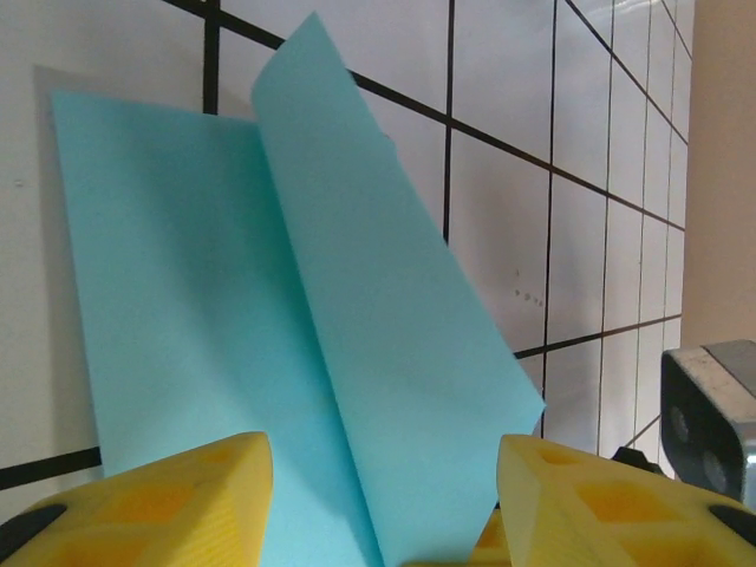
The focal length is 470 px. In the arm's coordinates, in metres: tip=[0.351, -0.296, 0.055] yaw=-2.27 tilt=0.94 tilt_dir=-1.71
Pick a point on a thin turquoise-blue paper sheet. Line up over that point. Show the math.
Thin turquoise-blue paper sheet: at (266, 266)
Spot straight below the gripper: (254, 414)
Gap right in the image ~ 0.003 m
Gap up in the image ~ 0.039 m
Image right, in the arm's axes = (cos(yaw), sin(yaw)) = (cos(-2.27), sin(-2.27)) = (-0.644, -0.765)
Image up, in the arm's axes = (-sin(yaw), cos(yaw)) = (0.765, -0.644)
Move = gap right * image right + gap up * image up = 0.003 * (-0.644, -0.765) + 0.039 * (0.765, -0.644) = (0.028, -0.027) m
Target = tip + move = (0.351, -0.296) + (0.028, -0.027) = (0.379, -0.323) m
Length of the move = sqrt(0.028**2 + (-0.027)**2) = 0.039 m
Lined up before the move (within 0.02 m)? 0.039 >= 0.02, so no
